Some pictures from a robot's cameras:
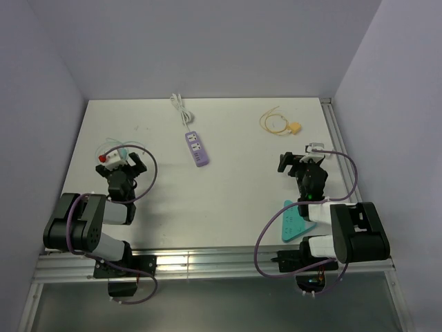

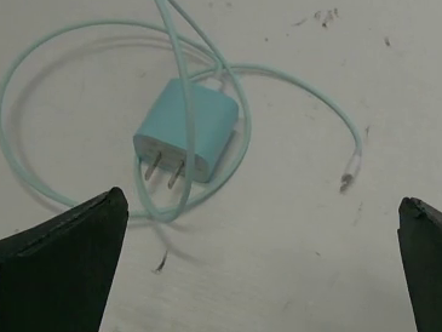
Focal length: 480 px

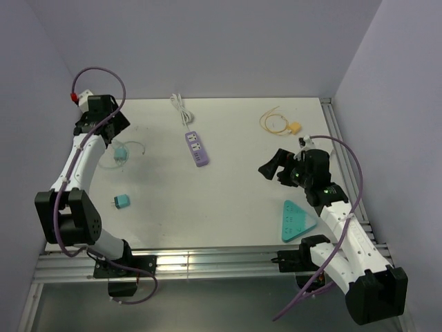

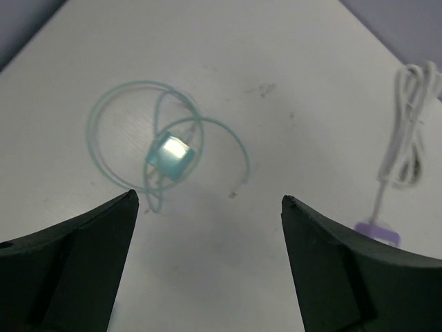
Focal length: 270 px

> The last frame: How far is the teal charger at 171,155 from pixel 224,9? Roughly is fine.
I get 20cm.
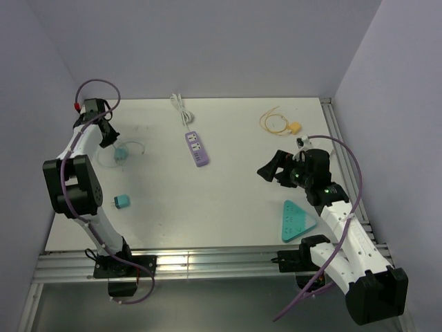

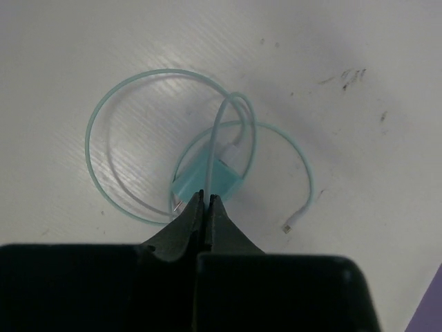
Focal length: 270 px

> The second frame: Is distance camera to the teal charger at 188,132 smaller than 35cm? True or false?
True
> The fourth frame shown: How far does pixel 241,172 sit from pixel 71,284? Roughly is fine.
Around 28cm.
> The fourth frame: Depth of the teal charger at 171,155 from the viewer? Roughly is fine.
The teal charger at 171,155 sits about 31cm away.
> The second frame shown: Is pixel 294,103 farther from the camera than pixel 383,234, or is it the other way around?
Pixel 294,103, it's more distant.
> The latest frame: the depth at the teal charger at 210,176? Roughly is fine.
It's about 21cm away.
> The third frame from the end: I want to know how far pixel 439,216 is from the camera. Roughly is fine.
The depth is 41cm.
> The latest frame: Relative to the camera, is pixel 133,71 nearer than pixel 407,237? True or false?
True
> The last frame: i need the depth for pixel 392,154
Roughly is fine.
Looks like 25cm.
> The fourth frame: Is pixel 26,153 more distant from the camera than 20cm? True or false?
True
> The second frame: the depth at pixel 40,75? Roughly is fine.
29cm or so.
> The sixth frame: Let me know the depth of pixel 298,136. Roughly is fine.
About 24cm from the camera.
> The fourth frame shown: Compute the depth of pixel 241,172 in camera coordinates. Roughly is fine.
It's about 35cm away.
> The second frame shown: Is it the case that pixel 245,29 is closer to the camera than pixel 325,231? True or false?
False
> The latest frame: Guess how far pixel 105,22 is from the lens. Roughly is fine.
Around 20cm.
